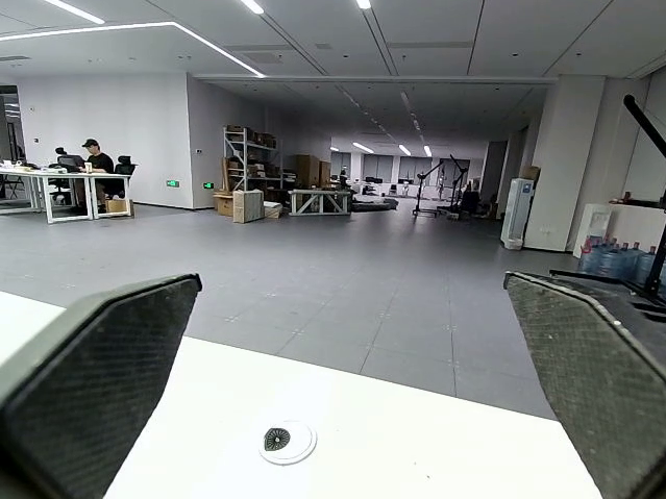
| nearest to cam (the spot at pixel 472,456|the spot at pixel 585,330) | The spot at pixel 585,330. |
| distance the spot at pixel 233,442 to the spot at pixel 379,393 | 18.3 centimeters. |
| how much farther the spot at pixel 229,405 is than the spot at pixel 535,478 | 8.2 centimeters. |
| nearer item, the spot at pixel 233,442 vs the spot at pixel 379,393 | The spot at pixel 233,442. |
